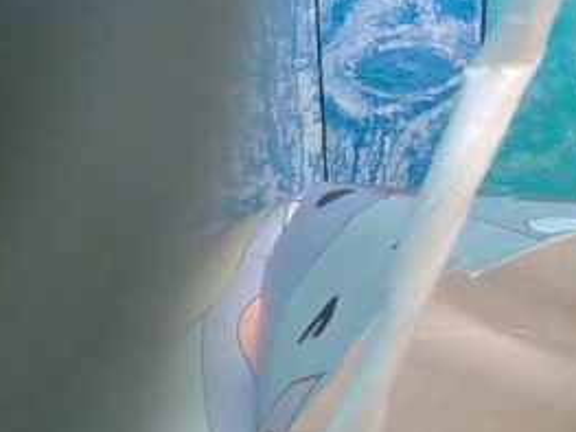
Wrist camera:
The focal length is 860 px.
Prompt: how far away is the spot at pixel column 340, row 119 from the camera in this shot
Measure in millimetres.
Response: 540

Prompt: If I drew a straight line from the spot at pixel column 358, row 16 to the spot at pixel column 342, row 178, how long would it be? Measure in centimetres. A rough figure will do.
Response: 11

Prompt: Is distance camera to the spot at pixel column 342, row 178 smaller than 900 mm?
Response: yes

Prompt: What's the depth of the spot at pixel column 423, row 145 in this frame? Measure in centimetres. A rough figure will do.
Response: 54

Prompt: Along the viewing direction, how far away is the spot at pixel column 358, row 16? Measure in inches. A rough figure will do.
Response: 20

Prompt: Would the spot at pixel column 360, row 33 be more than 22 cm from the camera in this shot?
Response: yes

